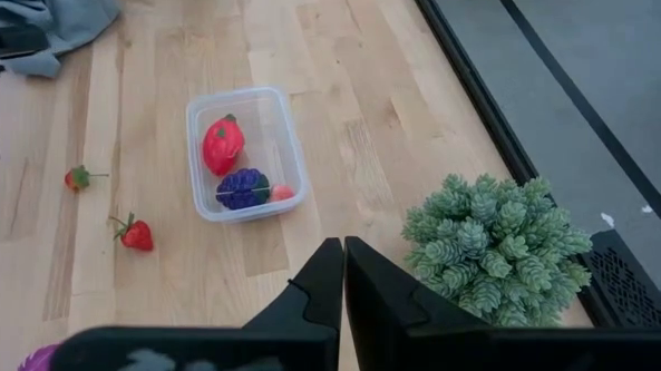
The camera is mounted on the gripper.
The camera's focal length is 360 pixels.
Input: Which side, right or left, should the arm veer to deliberately nudge the pink ball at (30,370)?
Output: left
Input: Reading this photo right to left, which comes first, the pink ball or the small strawberry at (134,233)?
Output: the small strawberry
Input: A scan reads the image's pixels row by row starting from the top. Which does it reach first, the red fruit at (223,142) or the small strawberry at (134,233)?
Output: the red fruit
Input: If I rotate the picture 90 degrees clockwise, is the gripper above or below the small strawberry at (134,233)?
Output: below
